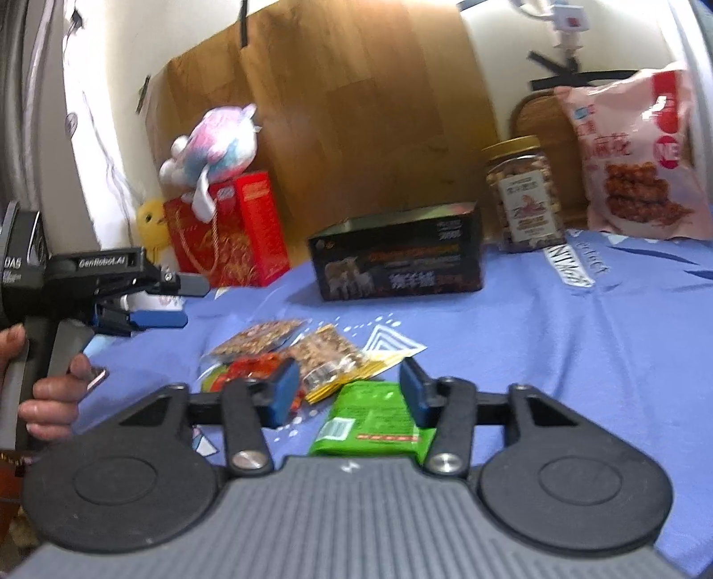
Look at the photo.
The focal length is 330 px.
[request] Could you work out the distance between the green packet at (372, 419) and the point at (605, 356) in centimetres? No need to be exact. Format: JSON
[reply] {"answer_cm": 16}
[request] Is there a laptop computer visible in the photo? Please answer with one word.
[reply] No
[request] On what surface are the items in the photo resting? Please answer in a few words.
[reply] A blue patterned cloth
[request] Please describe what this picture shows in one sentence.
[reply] A black and grey gripper is positioned before several packaged items, a box, a jar, a red bag and a plush toy, while a hand holds another gripper device at the left.
